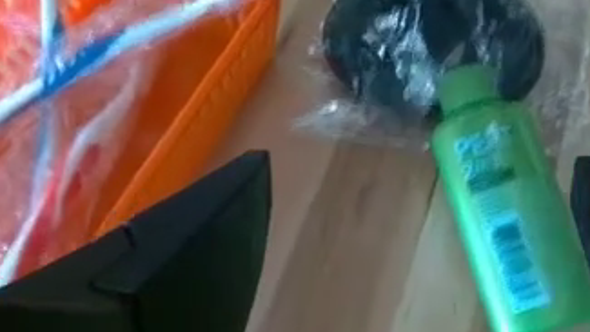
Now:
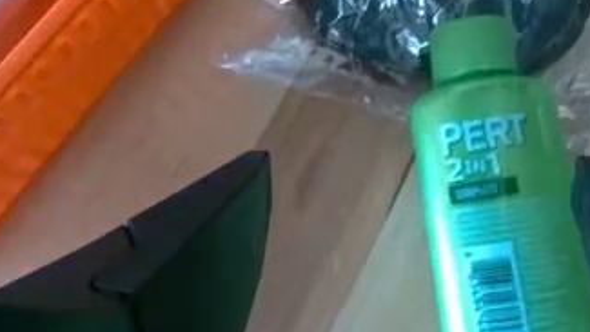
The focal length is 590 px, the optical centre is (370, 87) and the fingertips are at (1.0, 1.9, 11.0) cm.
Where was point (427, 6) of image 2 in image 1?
[430, 66]
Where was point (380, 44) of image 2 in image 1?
[400, 99]
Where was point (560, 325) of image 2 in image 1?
[557, 263]
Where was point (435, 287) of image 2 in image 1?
[469, 257]
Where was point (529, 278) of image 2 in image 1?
[531, 234]
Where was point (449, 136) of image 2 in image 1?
[461, 148]
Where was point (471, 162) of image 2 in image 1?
[479, 164]
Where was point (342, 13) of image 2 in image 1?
[370, 80]
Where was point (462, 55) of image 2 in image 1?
[459, 92]
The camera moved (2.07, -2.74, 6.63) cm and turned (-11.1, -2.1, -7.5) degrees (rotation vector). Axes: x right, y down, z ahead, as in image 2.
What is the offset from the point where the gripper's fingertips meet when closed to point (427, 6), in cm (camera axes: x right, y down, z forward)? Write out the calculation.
In image 1: (430, 66)
Lens distortion: small
Without the rotation = (430, 66) rotated by (11.1, 2.1, 7.5) degrees = (464, -41)
Parallax in y = -41 − 6 = -47 px
Pixels from centre = -41 − 87 = -128 px
Depth = (focal length × move down − pixels from centre × move ahead) / parallax = (590 × (-2.74) − (-128) × 6.63) / (-47) = (-1616.6 − (-848.64)) / (-47) = -767.96 / (-47) = 16.3 cm
Right of the camera = (x − centre x) × depth / focal length = (427 − 370) × 16.3 / 590 = 1.6 cm
Down from the camera = (y − centre y) × depth / focal length = (6 − 87) × 16.3 / 590 = -2.2 cm
Offset = (right, down, depth) − fingertips = (1.6, -2.2, 16.3) − (1.0, 1.9, 11.0) = (0.6, -4.1, 5.3) cm
Would the fingertips close on that exact spot? no
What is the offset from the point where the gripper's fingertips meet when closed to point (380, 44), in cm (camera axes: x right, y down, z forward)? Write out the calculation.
In image 1: (400, 99)
Lens distortion: small
Without the rotation = (400, 99) rotated by (11.1, 2.1, 7.5) degrees = (428, -11)
Parallax in y = -11 − 44 = -55 px
Pixels from centre = -11 − 87 = -98 px
Depth = (focal length × move down − pixels from centre × move ahead) / parallax = (590 × (-2.74) − (-98) × 6.63) / (-55) = (-1616.6 − (-649.74)) / (-55) = -966.86 / (-55) = 17.6 cm
Right of the camera = (x − centre x) × depth / focal length = (380 − 370) × 17.6 / 590 = 0.3 cm
Down from the camera = (y − centre y) × depth / focal length = (44 − 87) × 17.6 / 590 = -1.3 cm
Offset = (right, down, depth) − fingertips = (0.3, -1.3, 17.6) − (1.0, 1.9, 11.0) = (-0.7, -3.2, 6.6) cm
Would the fingertips close on that exact spot? no
